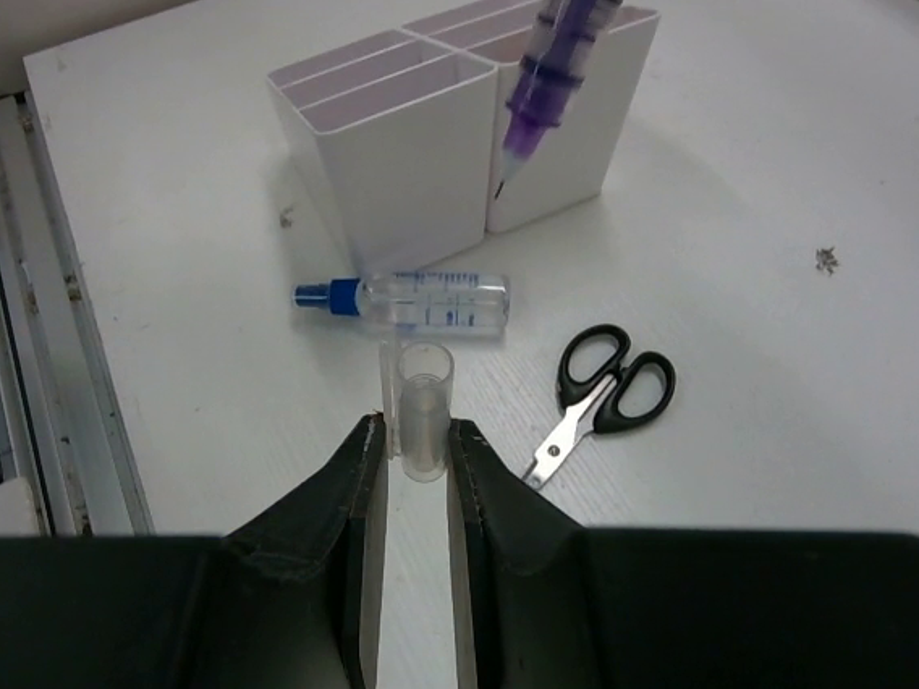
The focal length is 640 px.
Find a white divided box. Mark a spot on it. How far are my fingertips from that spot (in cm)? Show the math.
Where the fingertips would meet: pixel (416, 433), depth ≈ 14.9 cm
White divided box: pixel (395, 118), depth ≈ 29.6 cm
Forward = object depth - fingertip depth = 29.6 - 14.9 = 14.7 cm
Right of the fingertips ≈ -1.0 cm
Down from the fingertips ≈ -12.5 cm
Total distance = √(forward² + right² + down²) = √(14.7² + (-1.0)² + (-12.5)²) = 19.3 cm
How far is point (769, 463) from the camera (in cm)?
34.1
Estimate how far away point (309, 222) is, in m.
0.44
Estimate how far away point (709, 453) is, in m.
0.34
